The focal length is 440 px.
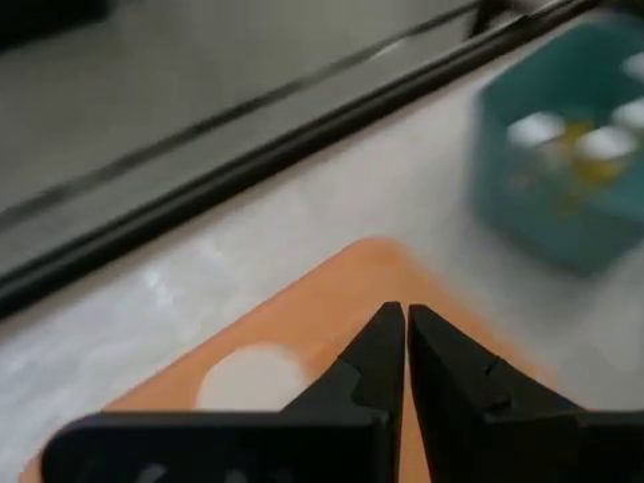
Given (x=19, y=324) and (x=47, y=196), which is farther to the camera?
(x=47, y=196)

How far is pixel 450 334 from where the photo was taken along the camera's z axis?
8.3cm

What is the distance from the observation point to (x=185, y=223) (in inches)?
12.87

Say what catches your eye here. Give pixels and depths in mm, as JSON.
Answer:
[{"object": "white bottle cap", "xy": [247, 379], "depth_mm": 220}, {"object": "orange bin", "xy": [336, 302], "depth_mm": 252}]

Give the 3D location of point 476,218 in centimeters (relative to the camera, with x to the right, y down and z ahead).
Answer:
(11.7, -1.8, 31.7)

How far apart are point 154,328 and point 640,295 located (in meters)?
0.321

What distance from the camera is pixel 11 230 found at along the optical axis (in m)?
1.413

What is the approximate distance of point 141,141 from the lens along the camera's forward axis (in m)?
1.639

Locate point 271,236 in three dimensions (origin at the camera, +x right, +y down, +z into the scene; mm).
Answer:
(-35, -3, 318)

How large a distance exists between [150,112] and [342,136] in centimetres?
157.7

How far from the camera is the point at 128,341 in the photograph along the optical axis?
277 millimetres

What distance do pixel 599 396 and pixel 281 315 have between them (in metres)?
0.193

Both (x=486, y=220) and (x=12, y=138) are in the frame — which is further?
(x=12, y=138)

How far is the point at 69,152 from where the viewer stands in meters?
1.615

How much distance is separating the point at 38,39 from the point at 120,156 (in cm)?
91.7

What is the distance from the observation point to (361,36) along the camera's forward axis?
2.037m

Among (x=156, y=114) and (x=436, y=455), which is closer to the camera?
(x=436, y=455)

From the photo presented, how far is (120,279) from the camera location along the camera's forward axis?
0.990 feet
